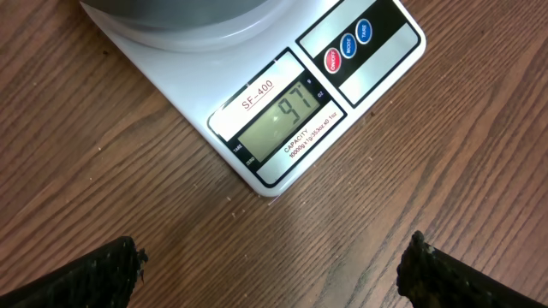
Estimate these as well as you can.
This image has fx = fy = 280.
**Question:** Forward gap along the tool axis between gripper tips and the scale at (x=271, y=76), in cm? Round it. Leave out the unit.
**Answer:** 10

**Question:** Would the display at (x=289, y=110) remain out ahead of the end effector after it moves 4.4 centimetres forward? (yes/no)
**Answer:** Yes

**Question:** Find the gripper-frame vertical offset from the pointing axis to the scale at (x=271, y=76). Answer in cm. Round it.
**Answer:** up 4

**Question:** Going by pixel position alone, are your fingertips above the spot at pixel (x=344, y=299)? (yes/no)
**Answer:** Yes

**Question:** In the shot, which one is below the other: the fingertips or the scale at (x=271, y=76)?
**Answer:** The fingertips

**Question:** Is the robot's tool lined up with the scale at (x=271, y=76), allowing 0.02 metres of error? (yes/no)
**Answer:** No

